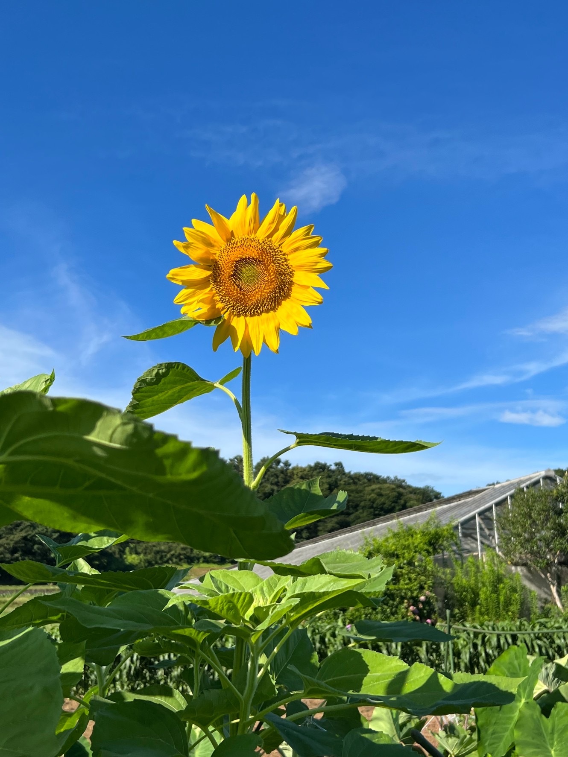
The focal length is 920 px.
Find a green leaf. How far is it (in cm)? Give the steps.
Position in the image: (404, 684)
Edges: (300, 672), (513, 697)
Apparent size = √((513 - 300)² + (697 - 672)²) = 214 px
Physical size ≈ 19.2 cm
Distance from the camera = focal length × physical size / apparent size = 920 × 19.2 / 214 = 82.5 cm
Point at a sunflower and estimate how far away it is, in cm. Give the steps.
Position in the image: (250, 274)
Edges: (170, 280), (329, 263)
Apparent size = √((329 - 170)² + (280 - 263)²) = 160 px
Physical size ≈ 18.7 cm
Distance from the camera = focal length × physical size / apparent size = 920 × 18.7 / 160 = 107.5 cm
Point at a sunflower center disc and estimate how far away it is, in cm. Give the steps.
Position in the image: (251, 276)
Edges: (213, 268), (291, 284)
Apparent size = √((291 - 213)² + (284 - 268)²) = 80 px
Physical size ≈ 9.4 cm
Distance from the camera = focal length × physical size / apparent size = 920 × 9.4 / 80 = 108.1 cm
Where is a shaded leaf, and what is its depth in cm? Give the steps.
Position in the image: (357, 442)
Edges: (279, 430), (436, 445)
Apparent size = √((436 - 279)² + (445 - 430)²) = 158 px
Physical size ≈ 14.8 cm
Distance from the camera = focal length × physical size / apparent size = 920 × 14.8 / 158 = 86.2 cm
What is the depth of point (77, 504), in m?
0.535
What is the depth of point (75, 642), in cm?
77.6
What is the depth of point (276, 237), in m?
1.098
